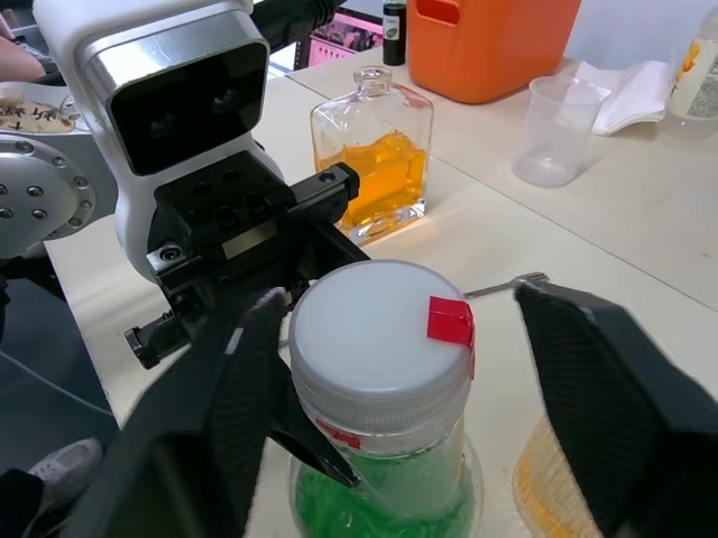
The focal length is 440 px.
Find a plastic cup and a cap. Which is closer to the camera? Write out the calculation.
Plastic cup: pixel (552, 147), depth ~ 44.0 cm
Cap: pixel (381, 324), depth ~ 9.5 cm
Depths: 9.5 < 44.0
Closer: cap
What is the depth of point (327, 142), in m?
0.354
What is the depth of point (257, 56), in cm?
10.7
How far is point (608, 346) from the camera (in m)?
0.068
